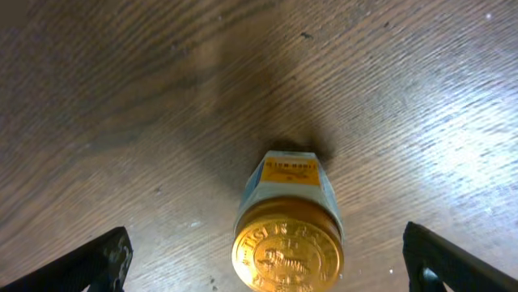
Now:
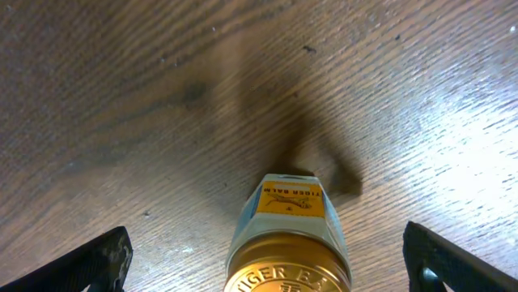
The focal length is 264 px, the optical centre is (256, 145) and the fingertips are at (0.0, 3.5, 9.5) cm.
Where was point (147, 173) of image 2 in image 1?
[159, 153]
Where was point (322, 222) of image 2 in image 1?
[318, 189]
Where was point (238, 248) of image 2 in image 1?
[243, 213]
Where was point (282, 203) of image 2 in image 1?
[283, 174]
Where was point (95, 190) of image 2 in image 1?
[110, 169]
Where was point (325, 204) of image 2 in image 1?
[321, 176]
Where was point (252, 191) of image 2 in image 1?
[254, 167]
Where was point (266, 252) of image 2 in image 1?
[269, 212]
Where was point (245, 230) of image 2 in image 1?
[250, 198]
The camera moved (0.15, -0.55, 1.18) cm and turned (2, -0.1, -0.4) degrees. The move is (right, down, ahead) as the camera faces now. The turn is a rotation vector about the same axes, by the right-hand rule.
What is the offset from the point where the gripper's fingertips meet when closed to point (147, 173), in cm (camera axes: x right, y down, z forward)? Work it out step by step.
In image 1: (159, 153)
Lens distortion: small
Without the rotation = (159, 153) rotated by (-2, 0.1, 0.4) degrees = (159, 162)
Parallax in x = 159 - 147 = 12 px
Pixels from centre = 159 - 256 = -97 px
Depth = (focal length * move right - pixels from centre * move ahead) / parallax = (264 * 0.15 - (-97) * 1.18) / 12 = (39.6 - (-114.46)) / 12 = 154.06 / 12 = 12.8 cm
Right of the camera = (x - centre x) * depth / focal length = (147 - 256) * 12.8 / 264 = -5.3 cm
Down from the camera = (y - centre y) * depth / focal length = (173 - 145) * 12.8 / 264 = 1.4 cm
From the fingertips = (right, down, depth) - fingertips = (-5.3, 1.4, 12.8) - (0.0, 3.5, 9.5) = (-5.3, -2.1, 3.3) cm
Would the fingertips close on that exact spot? no
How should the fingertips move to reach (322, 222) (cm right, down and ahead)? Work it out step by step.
In image 1: (318, 189)
Lens distortion: small
Without the rotation = (318, 189) rotated by (-2, 0.1, 0.4) degrees = (319, 199)
Parallax in y = 199 - 222 = -23 px
Pixels from centre = 199 - 145 = 54 px
Depth = (focal length * move down - pixels from centre * move ahead) / parallax = (264 * (-0.55) - 54 * 1.18) / (-23) = (-145.2 - 63.72) / (-23) = -208.92 / (-23) = 9.1 cm
Right of the camera = (x - centre x) * depth / focal length = (322 - 256) * 9.1 / 264 = 2.3 cm
Down from the camera = (y - centre y) * depth / focal length = (222 - 145) * 9.1 / 264 = 2.7 cm
From the fingertips = (right, down, depth) - fingertips = (2.3, 2.7, 9.1) - (0.0, 3.5, 9.5) = (2.3, -0.8, -0.4) cm
Would the fingertips close on that exact spot? maybe
